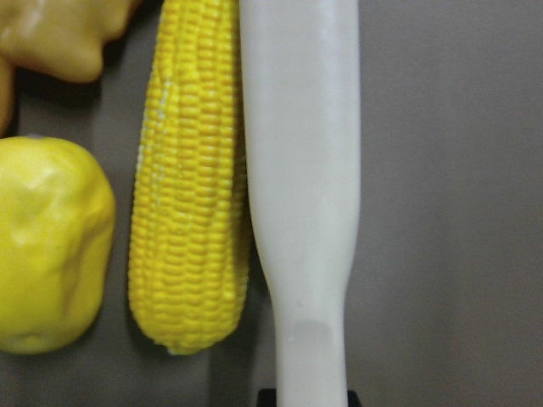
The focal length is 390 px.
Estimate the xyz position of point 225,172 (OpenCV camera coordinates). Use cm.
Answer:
(-1.8, -1.2, 15.2)

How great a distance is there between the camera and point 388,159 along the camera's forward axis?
0.204 metres

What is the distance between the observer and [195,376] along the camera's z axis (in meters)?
0.219

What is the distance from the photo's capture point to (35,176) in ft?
0.481

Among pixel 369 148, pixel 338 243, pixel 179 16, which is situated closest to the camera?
pixel 338 243

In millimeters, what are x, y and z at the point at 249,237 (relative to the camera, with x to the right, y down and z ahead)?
(-10, 15, 168)

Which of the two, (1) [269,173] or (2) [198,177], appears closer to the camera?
(1) [269,173]

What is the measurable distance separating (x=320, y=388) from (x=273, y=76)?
0.324ft

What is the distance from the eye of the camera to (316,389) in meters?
0.123

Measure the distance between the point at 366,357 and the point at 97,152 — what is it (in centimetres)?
18.3

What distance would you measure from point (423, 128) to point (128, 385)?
21.1cm

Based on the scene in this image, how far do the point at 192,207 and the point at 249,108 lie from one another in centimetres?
4.7

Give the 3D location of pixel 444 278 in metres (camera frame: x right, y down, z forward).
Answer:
(0.096, 0.043, 0.220)

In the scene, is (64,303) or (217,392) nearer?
(64,303)

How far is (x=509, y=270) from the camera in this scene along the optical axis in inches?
8.76

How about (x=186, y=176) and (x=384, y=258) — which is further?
(x=384, y=258)

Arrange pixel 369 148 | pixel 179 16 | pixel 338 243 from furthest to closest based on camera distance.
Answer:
pixel 369 148 > pixel 179 16 > pixel 338 243

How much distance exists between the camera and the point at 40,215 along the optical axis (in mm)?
147

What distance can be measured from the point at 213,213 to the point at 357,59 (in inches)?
3.02

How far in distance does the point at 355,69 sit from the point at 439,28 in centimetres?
9.6

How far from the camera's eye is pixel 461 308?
0.225 m

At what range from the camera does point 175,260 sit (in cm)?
15.5

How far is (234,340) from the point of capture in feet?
0.710
